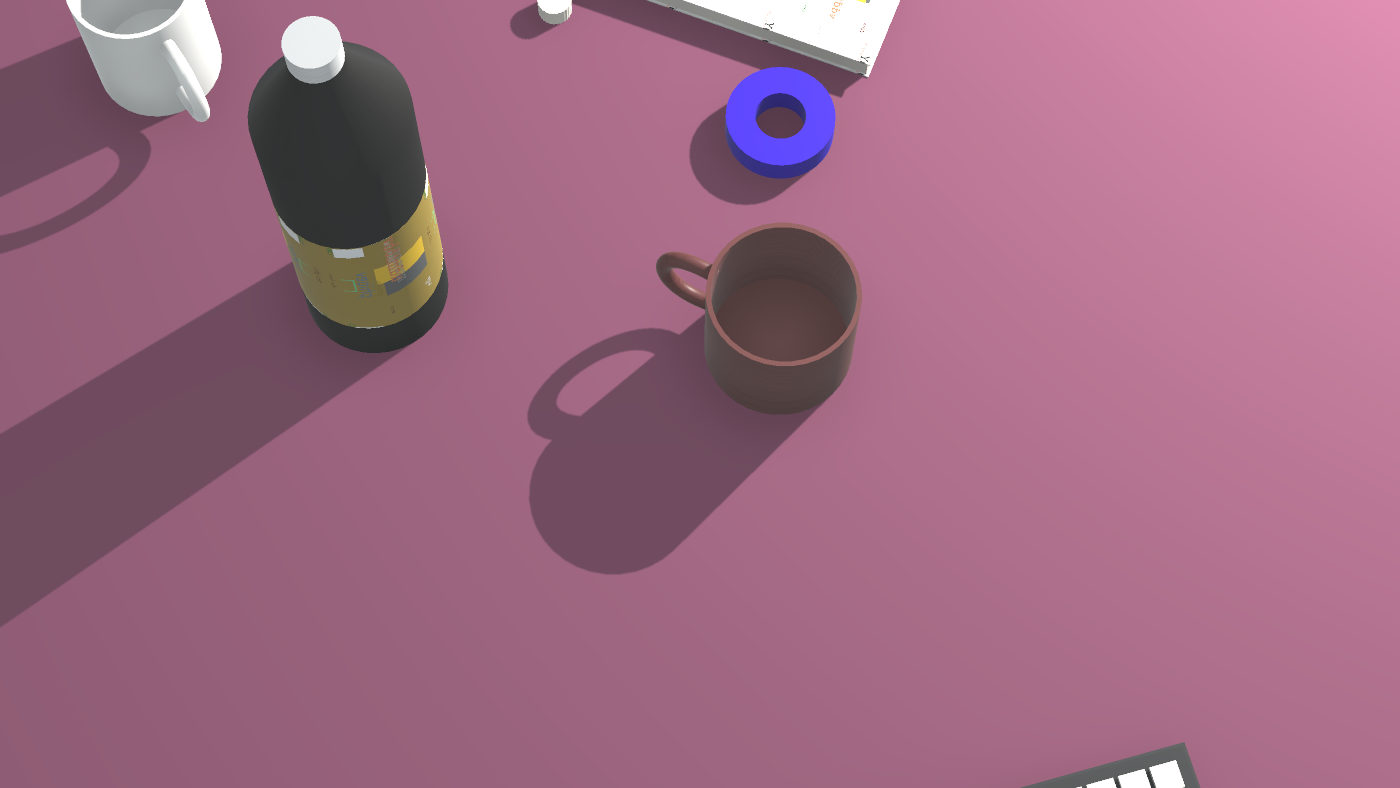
**Question:** Guess how far the bottle located at (x=350, y=188) is from the lens. (in metres) No need to be exact.
**Answer:** 1.4 m

**Question:** please estimate depth for the mug located at (x=774, y=315)
(in metres) No need to be exact.
**Answer:** 1.6 m

**Question:** Quick one: depth of pixel (x=757, y=628) (metres)? No need to be exact.
**Answer:** 1.5 m

**Question:** does pixel (x=1352, y=593) sit further than 0.7 m away from the lens
Reply YES or NO.
**Answer:** YES

**Question:** what is distance between the mug located at (x=774, y=315) and the bottle located at (x=350, y=188)
(in metres) No need to be exact.
**Answer:** 0.3 m

**Question:** what is distance of pixel (x=706, y=325) to the camera
(in metres) No need to be exact.
**Answer:** 1.5 m

**Question:** Please compute the straight-line distance between pixel (x=415, y=224) and pixel (x=757, y=628). (in metres) No need to be exact.
**Answer:** 0.3 m

**Question:** What distance separates pixel (x=415, y=224) from the camera (metres)? No need to be exact.
**Answer:** 1.4 m

